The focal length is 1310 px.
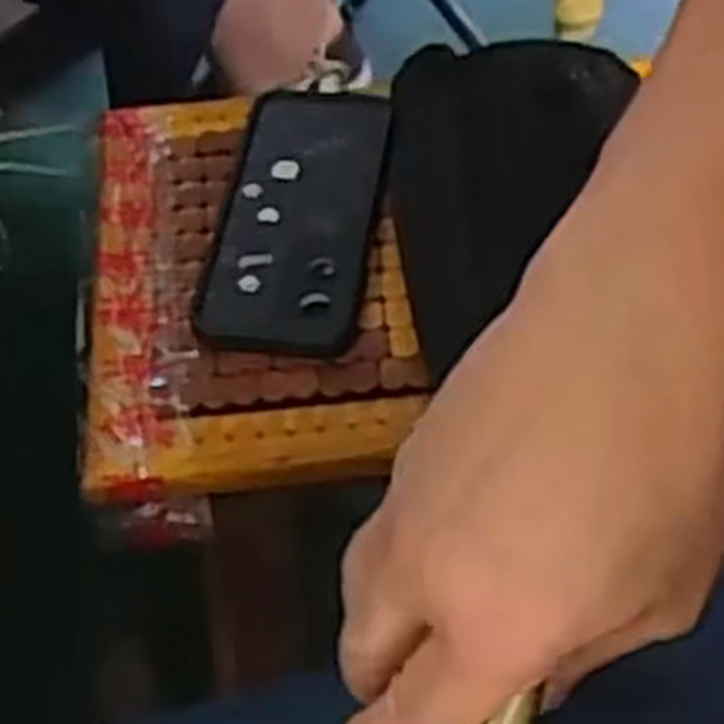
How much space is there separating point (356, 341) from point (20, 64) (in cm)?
81.2

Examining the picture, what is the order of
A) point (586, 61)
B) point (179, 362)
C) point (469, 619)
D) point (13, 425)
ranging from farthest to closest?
point (13, 425), point (586, 61), point (179, 362), point (469, 619)

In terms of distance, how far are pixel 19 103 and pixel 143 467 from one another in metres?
0.859

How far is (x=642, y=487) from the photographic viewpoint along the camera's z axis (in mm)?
309

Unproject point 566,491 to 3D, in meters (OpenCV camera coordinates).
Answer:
(0.047, 0.029, 0.310)

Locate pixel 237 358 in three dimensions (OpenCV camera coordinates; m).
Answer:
(-0.059, -0.002, 0.627)

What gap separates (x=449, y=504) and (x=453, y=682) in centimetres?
4.6

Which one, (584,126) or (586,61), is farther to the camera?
(586,61)

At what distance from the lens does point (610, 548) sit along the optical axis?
12.35 inches

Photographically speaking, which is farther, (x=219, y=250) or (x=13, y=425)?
(x=13, y=425)

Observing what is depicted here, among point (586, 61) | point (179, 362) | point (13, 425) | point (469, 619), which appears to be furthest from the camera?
point (13, 425)

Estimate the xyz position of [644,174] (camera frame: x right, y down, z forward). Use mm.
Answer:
(70, -47, 329)

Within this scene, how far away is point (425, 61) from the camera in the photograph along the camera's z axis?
733 mm

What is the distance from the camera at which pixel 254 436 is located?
0.611 meters

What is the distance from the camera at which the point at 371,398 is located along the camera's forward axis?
24.35 inches

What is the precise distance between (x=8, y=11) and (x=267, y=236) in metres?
0.818

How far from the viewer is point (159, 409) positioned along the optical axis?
618mm

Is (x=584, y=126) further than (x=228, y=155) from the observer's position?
No

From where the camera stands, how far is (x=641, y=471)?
30.8 centimetres

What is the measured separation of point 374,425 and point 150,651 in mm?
480

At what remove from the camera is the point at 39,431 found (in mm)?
1251

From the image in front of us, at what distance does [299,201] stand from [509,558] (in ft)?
1.283

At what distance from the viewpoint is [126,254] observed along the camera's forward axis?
67.8 centimetres
